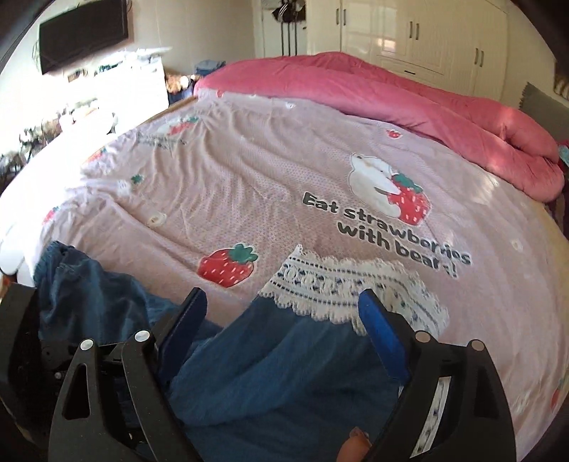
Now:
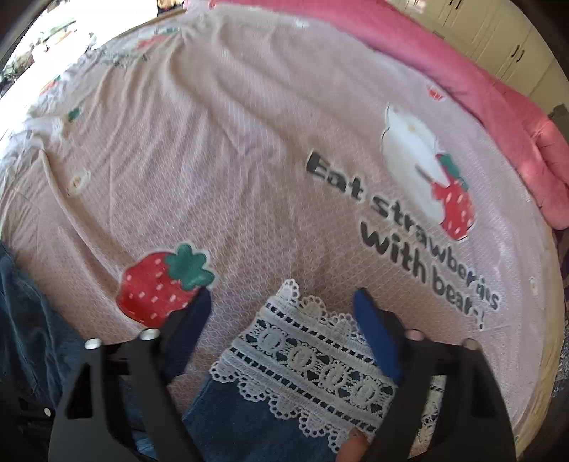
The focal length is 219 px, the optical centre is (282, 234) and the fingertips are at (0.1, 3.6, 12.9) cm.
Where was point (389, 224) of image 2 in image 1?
[356, 221]
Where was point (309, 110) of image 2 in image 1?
[301, 169]
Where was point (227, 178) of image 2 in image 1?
[259, 210]
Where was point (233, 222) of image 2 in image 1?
[265, 230]
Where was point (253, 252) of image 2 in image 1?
[278, 242]
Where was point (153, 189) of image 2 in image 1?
[216, 220]
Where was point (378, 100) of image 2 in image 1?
[346, 152]
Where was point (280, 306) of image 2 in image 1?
[294, 255]
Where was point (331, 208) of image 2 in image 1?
[318, 218]
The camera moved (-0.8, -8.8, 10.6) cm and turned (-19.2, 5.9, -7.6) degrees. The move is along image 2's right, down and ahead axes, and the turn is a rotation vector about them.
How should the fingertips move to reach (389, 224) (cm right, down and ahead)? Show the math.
Match in image 1: (356, 221)
Lens distortion: small
With the camera's turn undone = (356, 221) rotated by (19.2, -5.9, 7.6) degrees = (342, 154)
Shift in y = 154 − 224 = -70 px
Pixels from centre = 154 − 234 = -80 px
Depth = (focal length × move down − pixels from centre × move ahead) ÷ shift = (219 × (-8.8) − (-80) × 10.6) ÷ (-70) = (-1927.2 − (-848)) ÷ (-70) = -1079.2 ÷ (-70) = 15.4 cm
Right of the camera ≈ 8.3 cm
Down from the camera ≈ -0.7 cm
From the fingertips = (right, down, depth) − fingertips = (8.3, -0.7, 15.4) − (0.1, 3.6, 12.9) = (8.2, -4.3, 2.5) cm
If I closed now, would that point be between the fingertips? no
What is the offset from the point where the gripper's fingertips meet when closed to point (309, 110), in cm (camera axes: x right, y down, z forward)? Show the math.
Match in image 1: (301, 169)
Lens distortion: too large to triangulate
Estimated depth ≈ 19.0 cm
Right of the camera ≈ 2.7 cm
Down from the camera ≈ -12.2 cm
From the fingertips = (right, down, depth) − fingertips = (2.7, -12.2, 19.0) − (0.1, 3.6, 12.9) = (2.6, -15.8, 6.1) cm
If I closed now, would that point be between the fingertips? no
